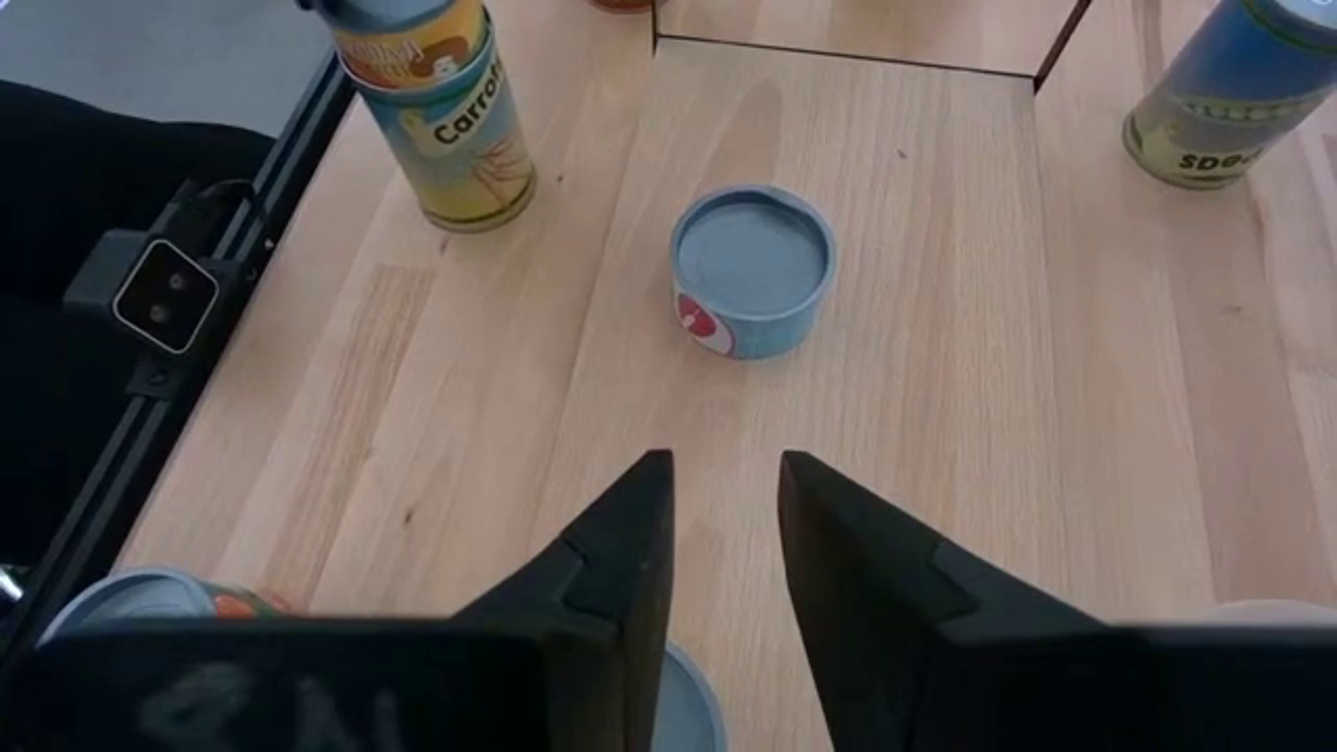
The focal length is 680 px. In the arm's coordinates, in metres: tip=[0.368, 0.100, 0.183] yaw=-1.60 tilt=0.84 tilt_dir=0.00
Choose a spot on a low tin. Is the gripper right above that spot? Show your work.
Low tin: at (755, 266)
Spot straight below the gripper: (712, 620)
Offset right in the image ≈ 0.021 m
Offset up in the image ≈ 0.131 m
Image right, in the arm's axes = (cos(yaw), sin(yaw)) = (cos(-1.60), sin(-1.60)) = (-0.029, -1.000)
Image up, in the arm's axes = (-sin(yaw), cos(yaw)) = (1.000, -0.029)
Move = offset right × image right + offset up × image up = 0.021 × (-0.029, -1.000) + 0.131 × (1.000, -0.029) = (0.130, -0.025) m
New position = tip + move = (0.368, 0.100) + (0.130, -0.025) = (0.498, 0.075) m
Length of the move = √(0.130² + (-0.025)²) = 0.132 m
Lined up (within 0.02 m)? 0.132 ≥ 0.02, so no
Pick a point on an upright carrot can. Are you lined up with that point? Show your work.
Upright carrot can: at (437, 115)
Spot straight below the gripper: (712, 620)
Offset right in the image ≈ -0.115 m
Offset up in the image ≈ 0.206 m
Image right, in the arm's axes = (cos(yaw), sin(yaw)) = (cos(-1.60), sin(-1.60)) = (-0.029, -1.000)
Image up, in the arm's axes = (-sin(yaw), cos(yaw)) = (1.000, -0.029)
Move = offset right × image right + offset up × image up = -0.115 × (-0.029, -1.000) + 0.206 × (1.000, -0.029) = (0.209, 0.109) m
New position = tip + move = (0.368, 0.100) + (0.209, 0.109) = (0.577, 0.209) m
Length of the move = √(0.209² + 0.109²) = 0.236 m
Lined up (within 0.02 m)? 0.236 ≥ 0.02, so no
